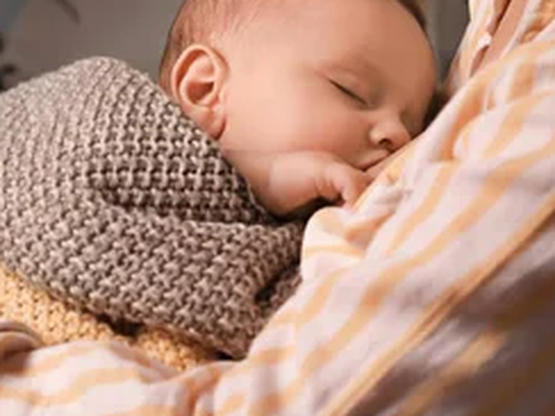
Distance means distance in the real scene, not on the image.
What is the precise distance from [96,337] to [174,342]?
0.04m

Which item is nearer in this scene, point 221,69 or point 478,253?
point 478,253

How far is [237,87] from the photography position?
3.52ft

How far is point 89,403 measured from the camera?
0.77 meters

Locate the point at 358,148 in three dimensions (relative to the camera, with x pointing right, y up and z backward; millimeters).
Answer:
(45, 33, -1058)

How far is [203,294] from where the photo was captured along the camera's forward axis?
0.88 m

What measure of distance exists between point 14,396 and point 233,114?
313 mm

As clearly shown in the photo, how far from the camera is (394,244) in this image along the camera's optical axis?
74 cm

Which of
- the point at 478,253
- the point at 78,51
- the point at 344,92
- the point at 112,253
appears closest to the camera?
the point at 478,253

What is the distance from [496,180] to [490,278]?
0.12 feet

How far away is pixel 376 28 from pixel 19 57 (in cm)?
326

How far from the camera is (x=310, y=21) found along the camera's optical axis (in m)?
1.08

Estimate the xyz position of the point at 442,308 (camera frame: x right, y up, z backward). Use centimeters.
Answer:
(6, -4, -72)

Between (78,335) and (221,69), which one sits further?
(221,69)

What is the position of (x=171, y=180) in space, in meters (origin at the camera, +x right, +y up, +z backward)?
(-0.05, 0.01, -0.96)

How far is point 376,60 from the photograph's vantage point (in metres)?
1.07

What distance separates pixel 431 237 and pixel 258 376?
0.09m

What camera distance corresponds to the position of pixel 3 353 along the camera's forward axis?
2.69 feet

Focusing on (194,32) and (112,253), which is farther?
(194,32)

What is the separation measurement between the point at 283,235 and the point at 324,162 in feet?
0.18

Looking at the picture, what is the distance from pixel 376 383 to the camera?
2.37 ft

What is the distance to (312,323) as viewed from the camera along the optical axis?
2.46 feet

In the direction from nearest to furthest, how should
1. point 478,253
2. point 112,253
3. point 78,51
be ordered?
1. point 478,253
2. point 112,253
3. point 78,51
